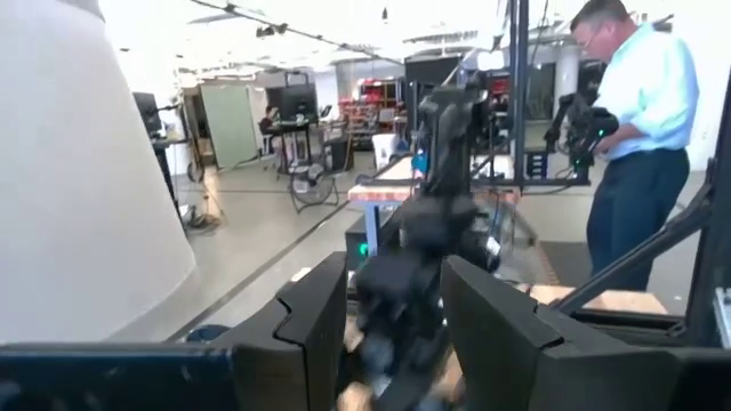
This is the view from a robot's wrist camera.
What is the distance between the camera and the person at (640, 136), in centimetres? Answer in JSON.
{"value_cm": 137.0}

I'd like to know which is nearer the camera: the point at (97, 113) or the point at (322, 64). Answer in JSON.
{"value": "point at (97, 113)"}

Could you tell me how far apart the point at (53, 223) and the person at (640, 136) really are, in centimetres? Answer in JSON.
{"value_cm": 169.5}

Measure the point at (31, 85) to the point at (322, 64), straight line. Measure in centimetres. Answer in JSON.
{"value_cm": 552.5}

